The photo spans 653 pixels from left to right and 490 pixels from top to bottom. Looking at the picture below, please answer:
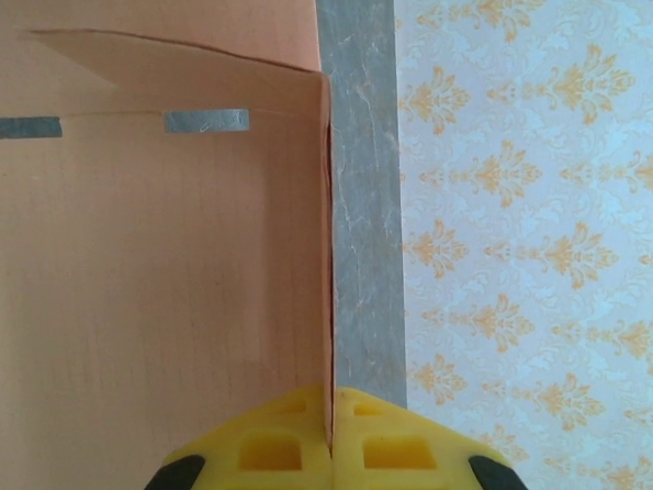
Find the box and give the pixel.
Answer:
[144,294]

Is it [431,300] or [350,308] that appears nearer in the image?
[350,308]

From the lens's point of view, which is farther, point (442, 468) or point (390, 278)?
point (390, 278)

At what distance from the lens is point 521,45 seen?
0.354 meters

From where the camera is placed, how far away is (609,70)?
330 millimetres

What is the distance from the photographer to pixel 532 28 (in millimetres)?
348

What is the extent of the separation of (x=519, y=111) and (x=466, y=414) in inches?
12.22

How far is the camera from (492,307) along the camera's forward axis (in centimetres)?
41.6

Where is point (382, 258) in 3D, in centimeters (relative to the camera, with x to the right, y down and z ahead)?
(5.1, 1.3, 39.2)

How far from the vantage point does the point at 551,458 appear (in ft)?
1.385

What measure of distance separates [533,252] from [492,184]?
0.073 m

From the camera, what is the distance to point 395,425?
7.3 centimetres

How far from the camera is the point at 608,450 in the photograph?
1.294 feet

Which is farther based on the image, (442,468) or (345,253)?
(345,253)

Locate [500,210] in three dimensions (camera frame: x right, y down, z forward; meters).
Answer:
(0.161, -0.032, 0.392)

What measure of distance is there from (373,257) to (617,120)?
224 mm

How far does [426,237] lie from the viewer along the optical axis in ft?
1.411

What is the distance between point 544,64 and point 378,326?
264mm
